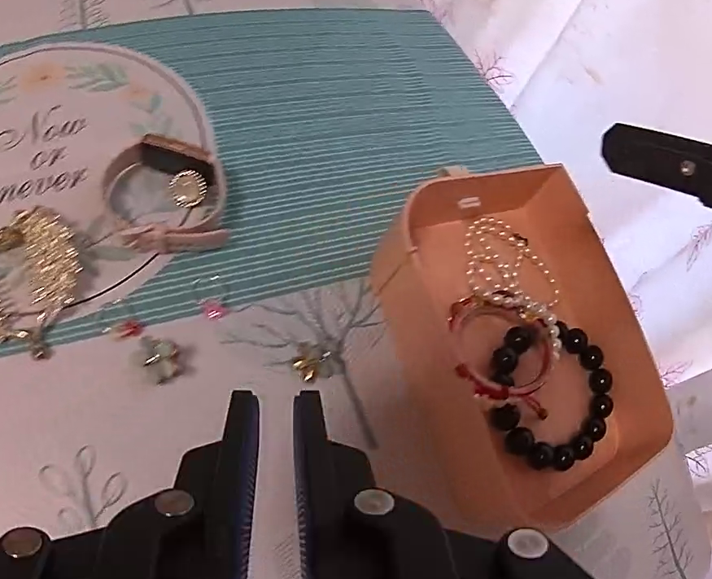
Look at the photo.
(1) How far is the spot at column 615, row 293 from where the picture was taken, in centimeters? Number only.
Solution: 25.8
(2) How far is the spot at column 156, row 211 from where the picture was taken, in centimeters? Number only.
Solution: 23.8
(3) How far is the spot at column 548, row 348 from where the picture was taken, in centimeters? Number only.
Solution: 24.7
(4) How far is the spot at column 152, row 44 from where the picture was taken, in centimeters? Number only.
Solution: 28.6
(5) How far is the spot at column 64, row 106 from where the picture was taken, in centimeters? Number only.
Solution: 24.4
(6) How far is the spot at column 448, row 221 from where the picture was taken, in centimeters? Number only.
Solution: 28.3
